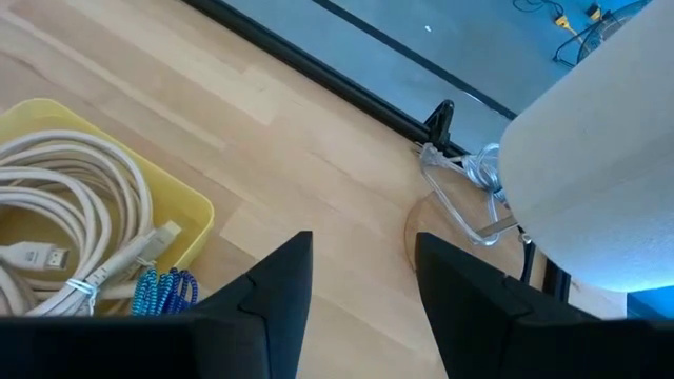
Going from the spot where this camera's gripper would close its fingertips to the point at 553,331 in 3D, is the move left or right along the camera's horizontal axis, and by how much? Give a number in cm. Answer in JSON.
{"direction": "right", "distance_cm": 2.2}

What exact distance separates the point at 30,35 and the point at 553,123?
52.2 centimetres

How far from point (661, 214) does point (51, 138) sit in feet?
1.38

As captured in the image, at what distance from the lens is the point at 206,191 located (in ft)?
1.19

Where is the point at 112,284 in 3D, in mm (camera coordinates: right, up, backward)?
(-171, -75, -260)

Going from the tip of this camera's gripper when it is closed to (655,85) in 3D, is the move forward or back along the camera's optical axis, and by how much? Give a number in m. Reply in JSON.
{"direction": "forward", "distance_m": 0.054}

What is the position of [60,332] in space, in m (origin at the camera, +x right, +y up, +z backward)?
(-0.027, -0.014, -0.034)

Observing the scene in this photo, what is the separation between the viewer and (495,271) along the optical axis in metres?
0.08

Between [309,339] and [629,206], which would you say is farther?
[309,339]

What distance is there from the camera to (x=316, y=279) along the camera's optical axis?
35.6 centimetres

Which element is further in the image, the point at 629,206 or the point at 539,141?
the point at 539,141

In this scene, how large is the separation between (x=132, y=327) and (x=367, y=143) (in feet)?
1.38

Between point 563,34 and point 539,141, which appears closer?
point 539,141

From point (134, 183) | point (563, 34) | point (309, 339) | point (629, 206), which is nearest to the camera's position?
point (629, 206)

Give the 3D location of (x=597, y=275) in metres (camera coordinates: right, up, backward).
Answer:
(0.171, -0.057, -0.220)

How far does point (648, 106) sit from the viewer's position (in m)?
0.16

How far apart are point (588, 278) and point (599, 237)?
0.04m

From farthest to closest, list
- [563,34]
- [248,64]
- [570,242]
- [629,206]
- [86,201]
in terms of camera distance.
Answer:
[563,34], [248,64], [86,201], [570,242], [629,206]

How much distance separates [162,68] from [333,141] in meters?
0.22

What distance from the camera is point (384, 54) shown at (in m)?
1.77

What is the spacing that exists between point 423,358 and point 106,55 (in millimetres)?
488

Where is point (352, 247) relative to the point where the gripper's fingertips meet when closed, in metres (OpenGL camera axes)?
(0.009, -0.049, -0.272)

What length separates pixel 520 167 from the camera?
240 millimetres

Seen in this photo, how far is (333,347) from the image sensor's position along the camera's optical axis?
13.12 inches

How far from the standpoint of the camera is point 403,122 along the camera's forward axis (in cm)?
45.9

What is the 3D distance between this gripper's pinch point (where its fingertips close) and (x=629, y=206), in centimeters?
16.1

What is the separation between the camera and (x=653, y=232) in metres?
0.18
